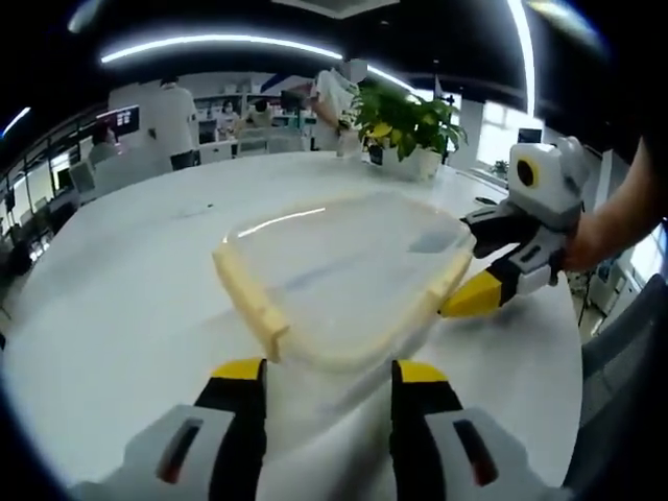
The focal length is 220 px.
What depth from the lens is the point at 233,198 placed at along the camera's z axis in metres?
0.383

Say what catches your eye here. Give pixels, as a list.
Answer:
- container [339, 277]

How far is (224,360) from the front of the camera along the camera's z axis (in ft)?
0.406

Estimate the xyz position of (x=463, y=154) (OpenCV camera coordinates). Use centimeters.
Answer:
(330.2, -257.8, 431.7)

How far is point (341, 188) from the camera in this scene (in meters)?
0.471

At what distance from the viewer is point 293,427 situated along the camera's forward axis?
3.68 inches

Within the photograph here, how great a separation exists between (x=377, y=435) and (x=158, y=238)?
34.0 centimetres

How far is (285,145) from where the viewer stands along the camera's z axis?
248.2 cm

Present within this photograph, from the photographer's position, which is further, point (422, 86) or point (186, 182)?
point (422, 86)

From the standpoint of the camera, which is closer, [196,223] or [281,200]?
[196,223]

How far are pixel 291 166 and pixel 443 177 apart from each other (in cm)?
63.3

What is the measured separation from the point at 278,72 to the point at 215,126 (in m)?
2.378

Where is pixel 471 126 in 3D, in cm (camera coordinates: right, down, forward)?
(346.3, -325.9, 390.3)

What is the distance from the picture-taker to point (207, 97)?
323.3 cm

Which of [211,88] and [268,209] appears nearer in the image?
[268,209]

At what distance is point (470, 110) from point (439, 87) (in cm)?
397.0

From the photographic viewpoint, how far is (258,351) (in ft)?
0.439

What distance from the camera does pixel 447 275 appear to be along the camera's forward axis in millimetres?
126
